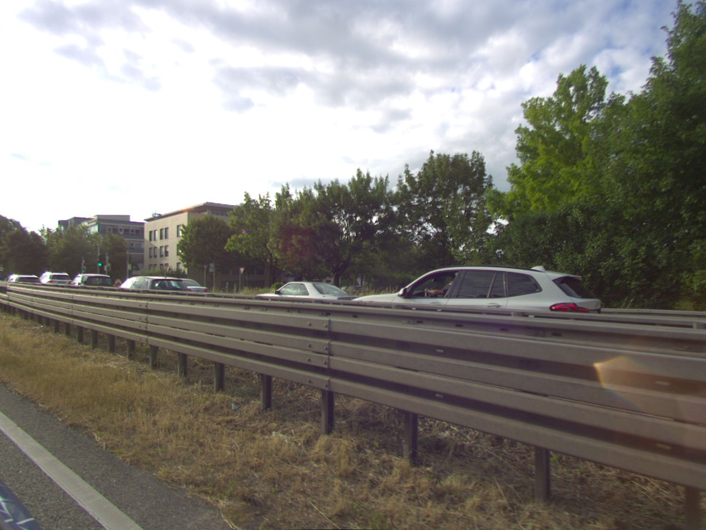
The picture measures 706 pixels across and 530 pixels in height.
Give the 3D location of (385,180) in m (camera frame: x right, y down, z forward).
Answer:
(2.84, -7.35, 39.40)

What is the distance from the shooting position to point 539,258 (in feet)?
62.4

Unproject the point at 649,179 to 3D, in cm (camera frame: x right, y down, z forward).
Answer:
(1124, -315, 1712)

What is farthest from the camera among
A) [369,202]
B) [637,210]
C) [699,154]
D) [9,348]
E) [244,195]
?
[244,195]

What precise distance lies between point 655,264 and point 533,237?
4.41m

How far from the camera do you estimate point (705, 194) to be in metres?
14.9

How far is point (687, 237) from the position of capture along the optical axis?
16256 millimetres

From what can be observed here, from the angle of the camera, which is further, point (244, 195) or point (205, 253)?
point (205, 253)

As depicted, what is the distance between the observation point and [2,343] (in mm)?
8607

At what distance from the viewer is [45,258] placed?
68.6m

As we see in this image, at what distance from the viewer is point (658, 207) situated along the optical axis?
52.3 feet

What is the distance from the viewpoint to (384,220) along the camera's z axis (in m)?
34.4

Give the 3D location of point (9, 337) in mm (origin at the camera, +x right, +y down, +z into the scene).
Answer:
(-7720, 1572, 9636)

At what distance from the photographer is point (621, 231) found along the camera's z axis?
1768 cm

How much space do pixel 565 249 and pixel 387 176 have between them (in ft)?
75.3

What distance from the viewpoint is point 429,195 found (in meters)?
32.8

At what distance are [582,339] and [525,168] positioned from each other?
19.0m

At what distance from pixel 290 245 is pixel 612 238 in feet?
84.1

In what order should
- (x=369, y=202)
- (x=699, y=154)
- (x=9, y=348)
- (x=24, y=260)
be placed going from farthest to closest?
(x=24, y=260) > (x=369, y=202) > (x=699, y=154) > (x=9, y=348)

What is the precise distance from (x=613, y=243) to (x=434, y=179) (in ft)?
53.7

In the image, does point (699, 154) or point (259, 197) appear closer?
point (699, 154)

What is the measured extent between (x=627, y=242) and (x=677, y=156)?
11.5ft

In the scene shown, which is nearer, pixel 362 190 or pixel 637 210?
pixel 637 210
